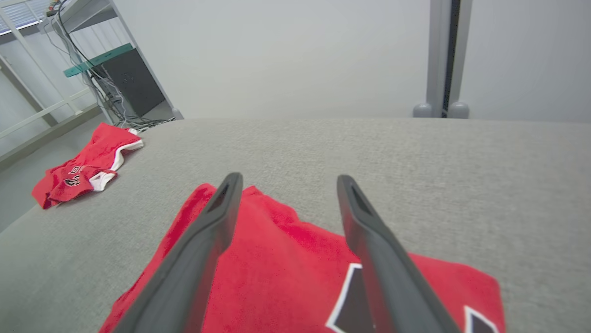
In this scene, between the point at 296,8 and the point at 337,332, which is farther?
the point at 296,8

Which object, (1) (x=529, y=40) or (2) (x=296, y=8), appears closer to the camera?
(1) (x=529, y=40)

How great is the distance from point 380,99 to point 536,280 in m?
0.521

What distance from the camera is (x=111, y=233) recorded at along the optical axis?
262 mm

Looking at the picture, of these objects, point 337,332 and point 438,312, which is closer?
point 438,312

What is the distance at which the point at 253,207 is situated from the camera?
0.613 ft

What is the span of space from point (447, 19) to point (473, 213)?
437 millimetres

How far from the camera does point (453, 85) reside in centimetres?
50.2

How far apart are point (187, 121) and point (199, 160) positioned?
0.251 meters

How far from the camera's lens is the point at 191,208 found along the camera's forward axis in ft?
0.637

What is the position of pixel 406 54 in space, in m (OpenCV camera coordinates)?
(0.233, -0.236, 0.503)

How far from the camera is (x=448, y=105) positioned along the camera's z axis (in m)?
0.532

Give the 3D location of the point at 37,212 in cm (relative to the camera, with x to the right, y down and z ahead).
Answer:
(-42.2, 7.6, 36.7)

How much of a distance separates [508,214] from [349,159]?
0.449ft

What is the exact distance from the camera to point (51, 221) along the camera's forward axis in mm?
329

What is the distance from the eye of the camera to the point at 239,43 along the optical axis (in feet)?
2.234

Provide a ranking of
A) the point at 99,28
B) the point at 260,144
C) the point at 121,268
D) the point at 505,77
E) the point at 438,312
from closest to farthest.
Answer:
1. the point at 438,312
2. the point at 121,268
3. the point at 260,144
4. the point at 505,77
5. the point at 99,28

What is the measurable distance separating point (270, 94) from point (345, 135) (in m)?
0.498

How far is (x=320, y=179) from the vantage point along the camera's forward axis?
242mm

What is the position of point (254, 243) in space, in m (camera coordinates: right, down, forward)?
(-0.026, 0.048, 0.150)

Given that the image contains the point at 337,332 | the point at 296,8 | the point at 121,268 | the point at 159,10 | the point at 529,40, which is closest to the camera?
the point at 337,332

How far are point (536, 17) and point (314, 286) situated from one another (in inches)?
21.89

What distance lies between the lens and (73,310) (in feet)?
0.647
